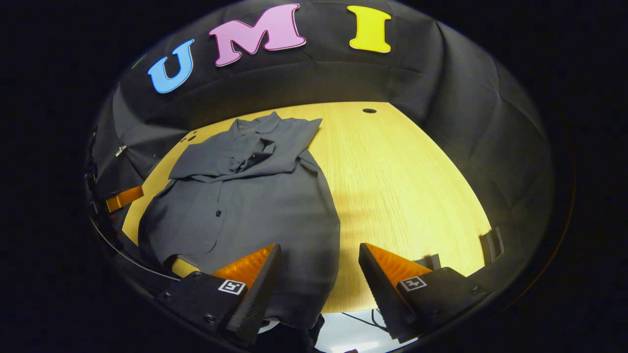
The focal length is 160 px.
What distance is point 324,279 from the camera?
160mm

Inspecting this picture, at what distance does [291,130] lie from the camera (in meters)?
0.43

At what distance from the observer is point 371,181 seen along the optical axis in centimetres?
27.6

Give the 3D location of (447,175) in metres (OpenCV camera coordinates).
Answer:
(0.291, -0.013, 0.255)

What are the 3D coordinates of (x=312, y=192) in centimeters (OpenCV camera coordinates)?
(-0.3, 2.3, 26.8)

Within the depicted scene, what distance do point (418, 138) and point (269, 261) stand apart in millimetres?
466

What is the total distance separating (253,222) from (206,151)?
356mm

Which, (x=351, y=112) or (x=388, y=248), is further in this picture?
(x=351, y=112)

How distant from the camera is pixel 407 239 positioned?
186mm

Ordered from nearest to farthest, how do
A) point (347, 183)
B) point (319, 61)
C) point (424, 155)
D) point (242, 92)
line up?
point (347, 183) → point (424, 155) → point (319, 61) → point (242, 92)

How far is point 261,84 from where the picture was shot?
1.657 ft

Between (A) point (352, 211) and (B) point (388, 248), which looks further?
(A) point (352, 211)

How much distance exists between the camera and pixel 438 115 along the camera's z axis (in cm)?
46.3

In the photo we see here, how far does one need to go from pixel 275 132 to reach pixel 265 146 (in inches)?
4.67

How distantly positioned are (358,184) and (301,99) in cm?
53.6

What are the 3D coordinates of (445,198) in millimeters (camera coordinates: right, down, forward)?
(246, 38, 219)

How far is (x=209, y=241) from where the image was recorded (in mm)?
212

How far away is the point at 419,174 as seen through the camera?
10.61 inches

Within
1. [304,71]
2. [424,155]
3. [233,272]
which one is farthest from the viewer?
[304,71]

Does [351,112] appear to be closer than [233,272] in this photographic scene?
No

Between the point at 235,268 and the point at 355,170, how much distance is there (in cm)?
27.1

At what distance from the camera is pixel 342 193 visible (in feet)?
0.87

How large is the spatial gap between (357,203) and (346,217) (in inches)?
1.34
